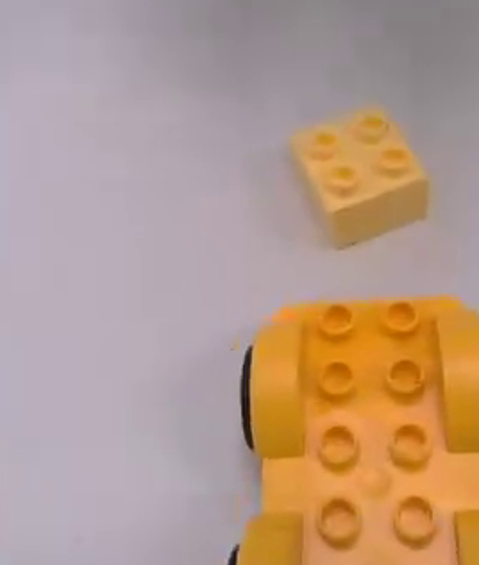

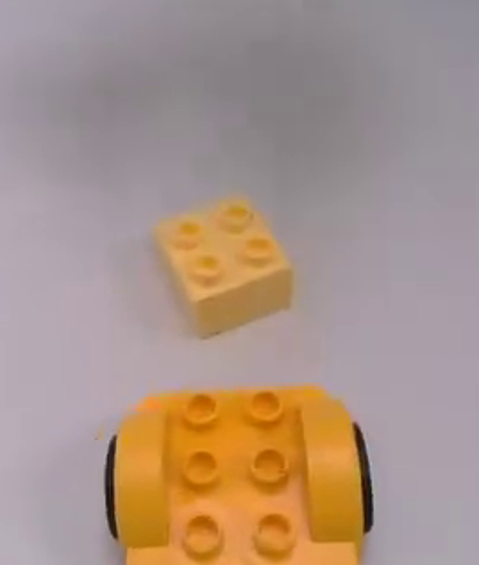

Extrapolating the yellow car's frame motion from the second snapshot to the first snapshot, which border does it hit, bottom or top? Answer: top
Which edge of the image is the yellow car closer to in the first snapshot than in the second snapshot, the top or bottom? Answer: top
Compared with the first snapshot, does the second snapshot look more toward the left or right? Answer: right
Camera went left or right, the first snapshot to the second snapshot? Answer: right
